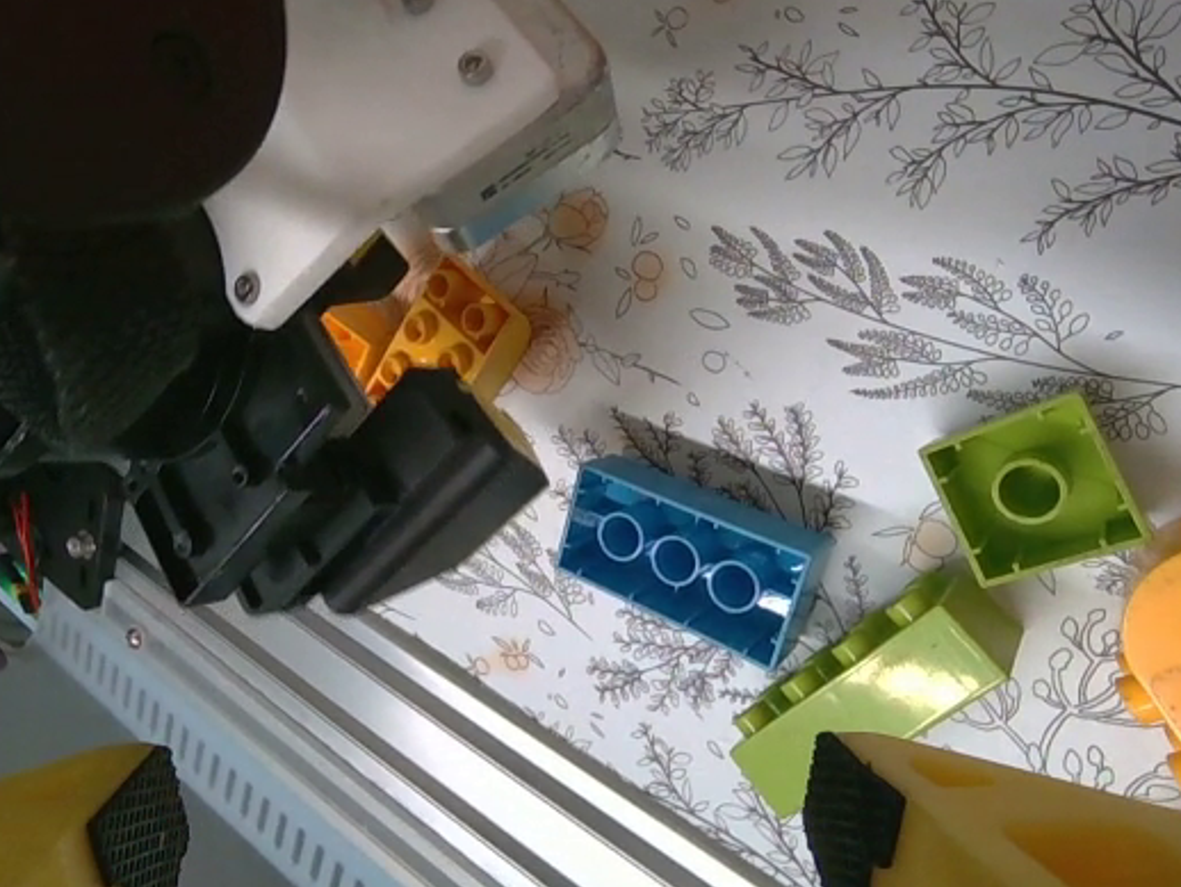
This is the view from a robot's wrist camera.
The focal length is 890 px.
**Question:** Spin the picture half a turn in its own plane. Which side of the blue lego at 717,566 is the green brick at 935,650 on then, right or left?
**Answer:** left

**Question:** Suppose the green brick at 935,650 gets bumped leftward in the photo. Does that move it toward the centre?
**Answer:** yes

